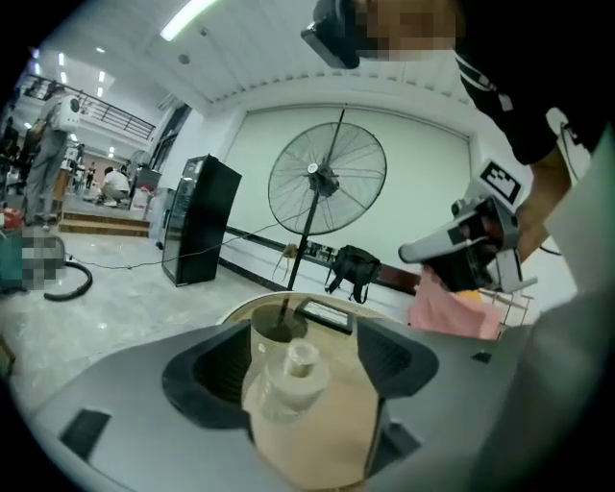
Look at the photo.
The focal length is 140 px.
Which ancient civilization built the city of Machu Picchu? The Inca
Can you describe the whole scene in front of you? I'm looking across a round table in a bright indoor space with a shiny tiled floor, with a clear container between my gripper's jaws. Behind the table are a big wire-caged fan, a black cabinet and a black backpack. Someone on the right is holding a gripper device, and other people are in the background on the left.
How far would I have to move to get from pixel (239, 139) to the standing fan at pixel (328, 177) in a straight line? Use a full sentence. Pixel (239, 139) and the standing fan at pixel (328, 177) are 2256 millimetres apart.
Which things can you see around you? I can see a clear container, a round table, a large fan, a black cabinet, a black backpack, a pink cloth and some people.
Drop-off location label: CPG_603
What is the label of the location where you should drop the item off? CPG_603
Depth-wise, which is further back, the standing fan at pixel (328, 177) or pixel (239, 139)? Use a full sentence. Ranking the standing fan at pixel (328, 177) and pixel (239, 139) by depth, the farther comes out as pixel (239, 139).
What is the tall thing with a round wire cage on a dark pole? A large standing fan
